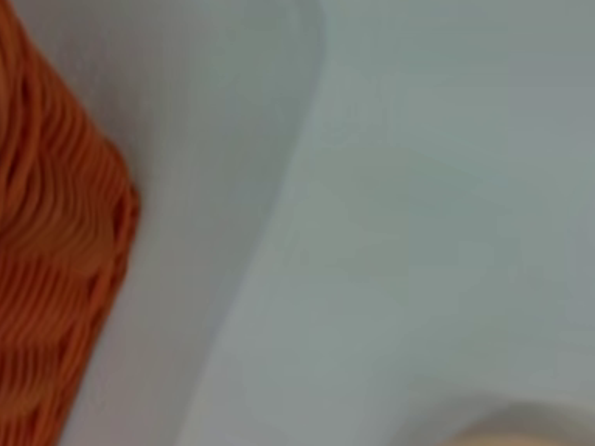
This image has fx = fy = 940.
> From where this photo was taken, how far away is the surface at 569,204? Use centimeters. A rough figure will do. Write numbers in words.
twenty-six centimetres
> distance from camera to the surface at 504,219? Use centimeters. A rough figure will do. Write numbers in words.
twenty-seven centimetres
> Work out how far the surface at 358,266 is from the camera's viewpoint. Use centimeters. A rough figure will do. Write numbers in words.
twenty-eight centimetres
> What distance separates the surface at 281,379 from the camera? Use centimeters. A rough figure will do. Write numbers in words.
twenty-eight centimetres
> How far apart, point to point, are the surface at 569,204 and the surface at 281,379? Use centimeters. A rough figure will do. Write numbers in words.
ten centimetres
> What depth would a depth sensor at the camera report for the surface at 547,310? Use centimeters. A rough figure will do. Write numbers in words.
twenty-six centimetres
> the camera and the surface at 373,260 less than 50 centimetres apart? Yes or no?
yes
